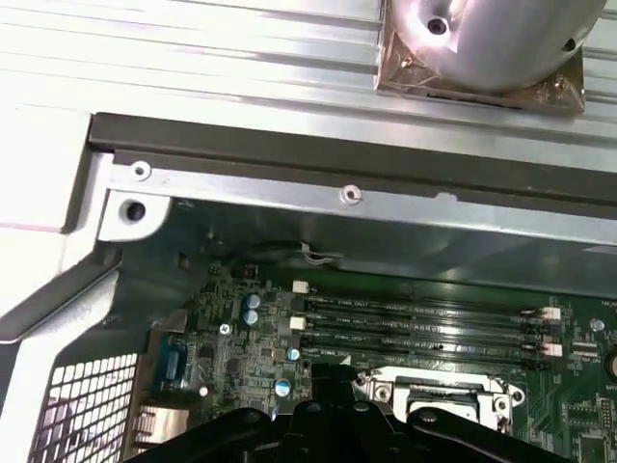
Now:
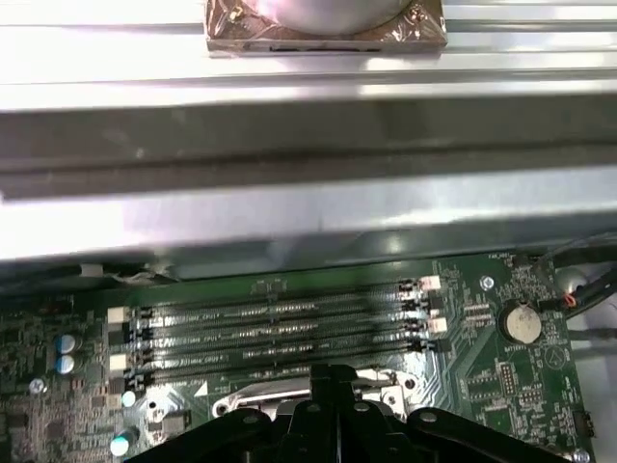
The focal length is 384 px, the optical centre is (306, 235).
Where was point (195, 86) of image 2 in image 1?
[363, 116]
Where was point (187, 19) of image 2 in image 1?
[363, 61]
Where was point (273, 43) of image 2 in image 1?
[431, 91]
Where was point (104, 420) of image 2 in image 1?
[269, 367]
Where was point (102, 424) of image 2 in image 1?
[267, 370]
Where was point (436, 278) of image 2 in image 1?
[557, 310]
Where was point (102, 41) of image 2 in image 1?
[296, 70]
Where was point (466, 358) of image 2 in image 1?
[570, 386]
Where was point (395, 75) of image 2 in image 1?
[532, 132]
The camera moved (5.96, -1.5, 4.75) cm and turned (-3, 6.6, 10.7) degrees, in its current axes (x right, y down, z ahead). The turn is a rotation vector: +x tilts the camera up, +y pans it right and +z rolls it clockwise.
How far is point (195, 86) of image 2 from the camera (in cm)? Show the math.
Same point in image 1: (363, 116)
Lens distortion: small
With the camera's turn undone = (363, 116) rotated by (3, -6.6, -10.7) degrees = (294, 90)
Disparity in x = 294 - 195 = 99 px
Pixels from centre = 294 - 306 = -12 px
Depth = (focal length * move right - pixels from centre * move ahead) / disparity = (384 * 5.96 - (-12) * 4.75) / 99 = (2288.64 - (-57)) / 99 = 2345.64 / 99 = 23.7 cm
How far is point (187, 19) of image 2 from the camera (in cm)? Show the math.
Same point in image 1: (363, 61)
Lens distortion: small
With the camera's turn undone = (363, 61) rotated by (3, -6.6, -10.7) degrees = (284, 34)
Disparity in x = 284 - 187 = 97 px
Pixels from centre = 284 - 306 = -22 px
Depth = (focal length * move right - pixels from centre * move ahead) / disparity = (384 * 5.96 - (-22) * 4.75) / 97 = (2288.64 - (-104.5)) / 97 = 2393.14 / 97 = 24.7 cm
